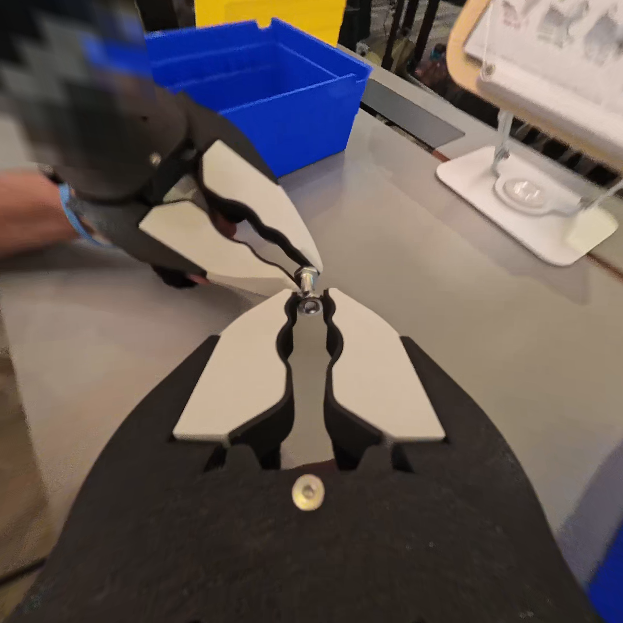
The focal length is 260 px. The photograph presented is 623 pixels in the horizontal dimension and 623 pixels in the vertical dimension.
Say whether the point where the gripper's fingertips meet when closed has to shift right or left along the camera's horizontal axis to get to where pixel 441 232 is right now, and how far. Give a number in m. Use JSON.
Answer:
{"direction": "right", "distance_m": 0.170}

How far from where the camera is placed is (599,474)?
0.214 meters

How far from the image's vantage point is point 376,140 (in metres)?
0.440

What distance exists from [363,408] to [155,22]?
89.6cm

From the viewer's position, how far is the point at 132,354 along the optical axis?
22.9 cm

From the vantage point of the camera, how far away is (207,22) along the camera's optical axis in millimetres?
492

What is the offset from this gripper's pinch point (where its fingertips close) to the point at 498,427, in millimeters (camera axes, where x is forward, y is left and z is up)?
(82, -162, -109)

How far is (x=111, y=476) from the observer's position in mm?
55

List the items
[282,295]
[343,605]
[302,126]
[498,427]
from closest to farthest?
[343,605] → [282,295] → [498,427] → [302,126]

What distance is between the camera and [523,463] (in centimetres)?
21.3

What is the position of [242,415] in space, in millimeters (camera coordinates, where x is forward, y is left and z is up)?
(67, 18, -27)

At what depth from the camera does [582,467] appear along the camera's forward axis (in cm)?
21.5

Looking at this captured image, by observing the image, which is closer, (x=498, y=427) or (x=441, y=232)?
(x=498, y=427)

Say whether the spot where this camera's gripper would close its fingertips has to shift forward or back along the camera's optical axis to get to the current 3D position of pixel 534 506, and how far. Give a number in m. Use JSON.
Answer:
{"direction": "back", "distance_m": 0.092}

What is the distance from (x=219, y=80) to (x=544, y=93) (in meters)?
0.421

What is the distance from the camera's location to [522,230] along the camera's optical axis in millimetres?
349

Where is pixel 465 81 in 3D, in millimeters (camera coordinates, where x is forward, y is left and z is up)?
(297, -175, 261)

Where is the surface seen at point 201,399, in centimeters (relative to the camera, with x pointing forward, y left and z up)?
(7.1, 3.0, -2.4)

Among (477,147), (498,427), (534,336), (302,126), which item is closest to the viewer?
(498,427)

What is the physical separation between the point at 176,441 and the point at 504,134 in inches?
19.94

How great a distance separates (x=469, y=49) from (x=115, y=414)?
0.496m

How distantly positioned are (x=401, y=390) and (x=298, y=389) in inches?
6.42

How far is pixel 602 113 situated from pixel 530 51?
92 millimetres

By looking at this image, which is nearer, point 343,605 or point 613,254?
point 343,605

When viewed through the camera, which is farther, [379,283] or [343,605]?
[379,283]

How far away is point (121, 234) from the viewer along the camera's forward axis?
130mm

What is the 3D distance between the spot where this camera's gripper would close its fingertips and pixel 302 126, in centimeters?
28.6
